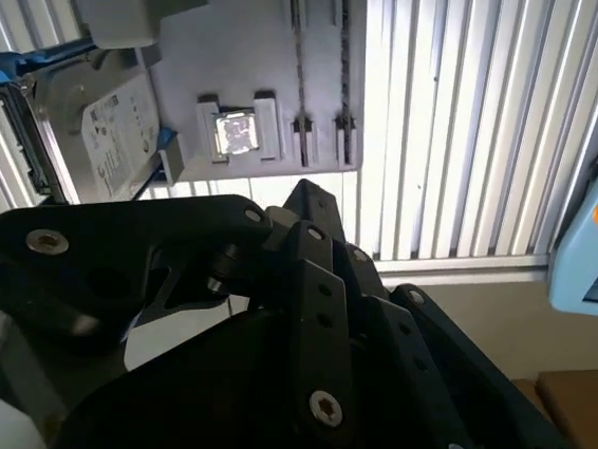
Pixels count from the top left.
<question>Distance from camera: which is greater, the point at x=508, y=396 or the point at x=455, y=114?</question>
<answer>point at x=455, y=114</answer>
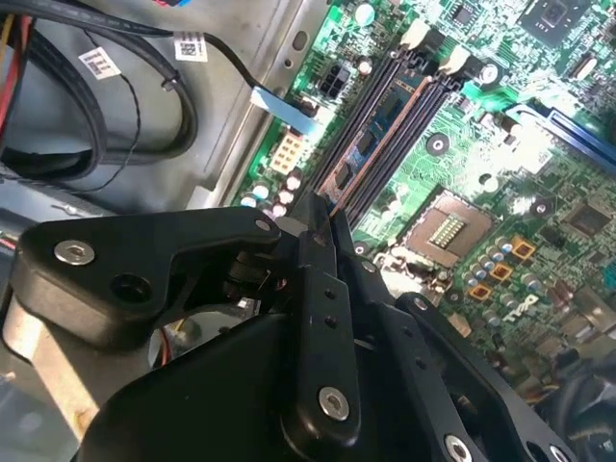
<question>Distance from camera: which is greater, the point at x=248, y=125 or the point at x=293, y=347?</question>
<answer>point at x=248, y=125</answer>
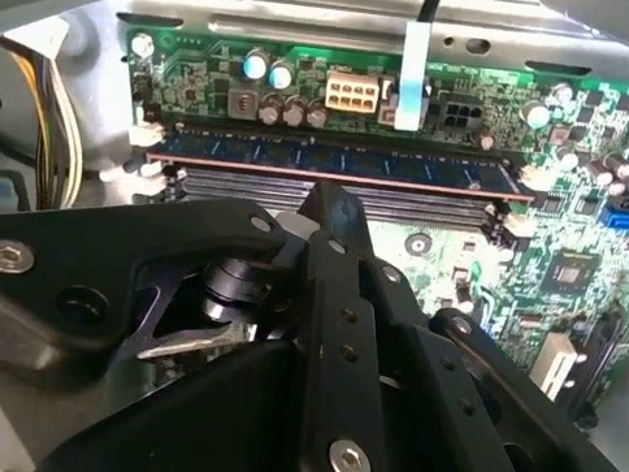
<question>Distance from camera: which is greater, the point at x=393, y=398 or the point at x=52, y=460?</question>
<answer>point at x=393, y=398</answer>
